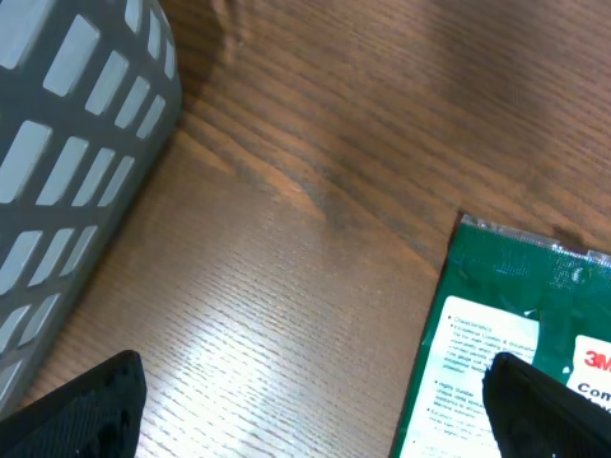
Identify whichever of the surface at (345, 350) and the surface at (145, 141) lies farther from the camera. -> the surface at (345, 350)
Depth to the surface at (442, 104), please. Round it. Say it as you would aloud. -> nine inches
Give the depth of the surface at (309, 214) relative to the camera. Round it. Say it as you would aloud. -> nine inches
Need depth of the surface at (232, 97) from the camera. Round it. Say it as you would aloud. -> nine inches
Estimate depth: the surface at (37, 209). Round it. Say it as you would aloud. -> five inches
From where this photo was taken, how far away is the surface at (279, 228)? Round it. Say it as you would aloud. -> nine inches
